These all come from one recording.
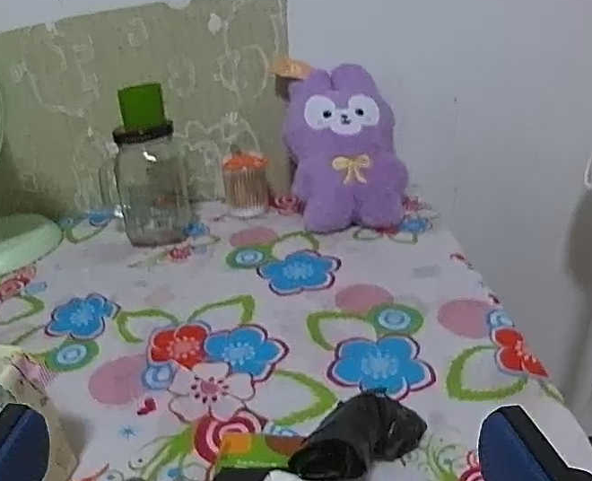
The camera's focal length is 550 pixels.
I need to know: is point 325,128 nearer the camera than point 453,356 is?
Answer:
No.
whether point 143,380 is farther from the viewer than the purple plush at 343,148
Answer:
No.
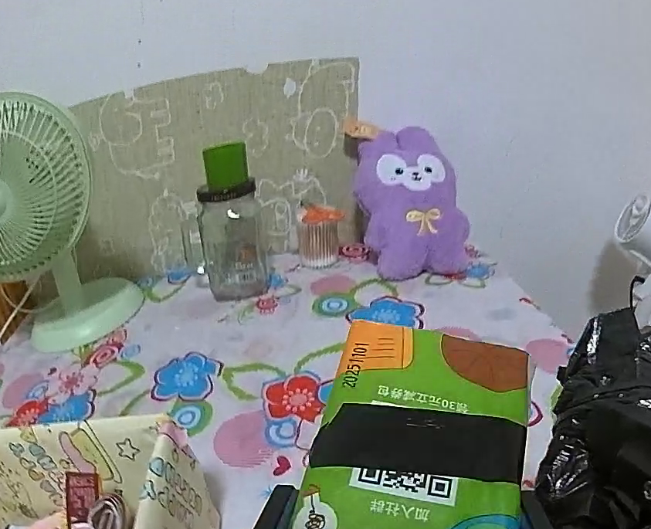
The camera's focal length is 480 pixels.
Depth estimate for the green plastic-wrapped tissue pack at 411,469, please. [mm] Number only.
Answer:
97
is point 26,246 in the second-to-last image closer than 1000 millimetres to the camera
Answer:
Yes.
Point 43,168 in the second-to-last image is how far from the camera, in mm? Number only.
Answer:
748
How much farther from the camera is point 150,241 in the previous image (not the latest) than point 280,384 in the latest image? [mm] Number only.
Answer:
226
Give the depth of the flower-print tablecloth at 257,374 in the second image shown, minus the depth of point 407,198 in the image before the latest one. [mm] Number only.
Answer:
-291
